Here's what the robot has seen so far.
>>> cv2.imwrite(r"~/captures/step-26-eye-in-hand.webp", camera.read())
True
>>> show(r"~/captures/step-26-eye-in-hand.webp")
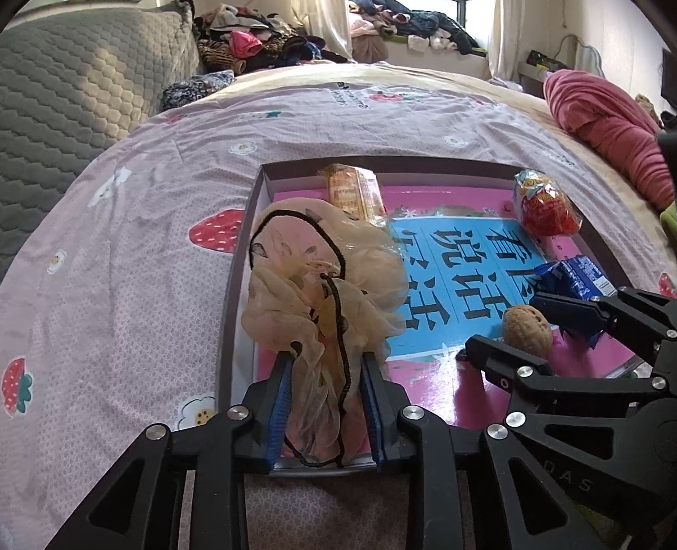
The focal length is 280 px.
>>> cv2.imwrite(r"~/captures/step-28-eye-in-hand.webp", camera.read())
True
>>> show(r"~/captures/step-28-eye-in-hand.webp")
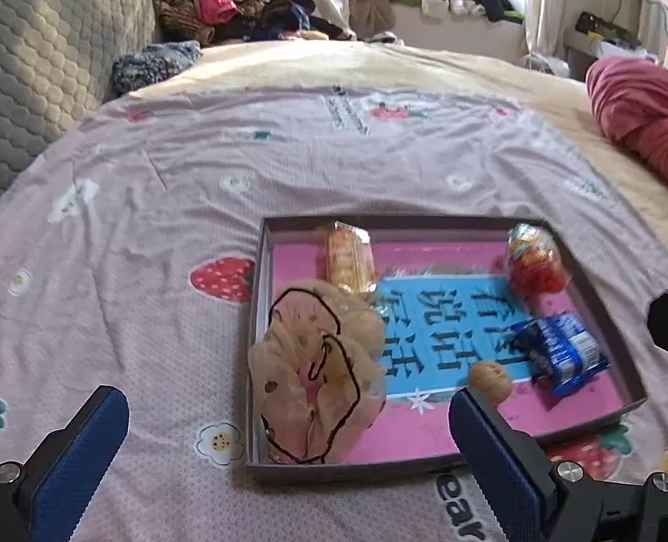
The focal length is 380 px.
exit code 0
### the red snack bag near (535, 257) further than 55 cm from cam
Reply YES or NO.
NO.

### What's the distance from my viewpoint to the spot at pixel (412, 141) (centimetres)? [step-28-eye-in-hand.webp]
54.4 cm.

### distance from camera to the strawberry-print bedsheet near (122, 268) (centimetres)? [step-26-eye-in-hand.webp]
18.7 cm.

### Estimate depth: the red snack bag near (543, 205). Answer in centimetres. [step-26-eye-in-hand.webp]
17.8 cm.

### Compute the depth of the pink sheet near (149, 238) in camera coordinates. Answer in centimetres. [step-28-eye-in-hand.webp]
36.1 cm.

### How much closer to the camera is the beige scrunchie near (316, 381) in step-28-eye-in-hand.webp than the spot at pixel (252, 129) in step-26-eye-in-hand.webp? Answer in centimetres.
12.7 cm.

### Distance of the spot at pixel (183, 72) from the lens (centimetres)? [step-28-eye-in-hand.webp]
98.2 cm.

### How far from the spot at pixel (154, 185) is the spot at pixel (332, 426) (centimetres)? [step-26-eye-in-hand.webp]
32.9 cm.

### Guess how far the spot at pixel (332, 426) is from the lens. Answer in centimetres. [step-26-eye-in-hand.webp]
9.9 cm.

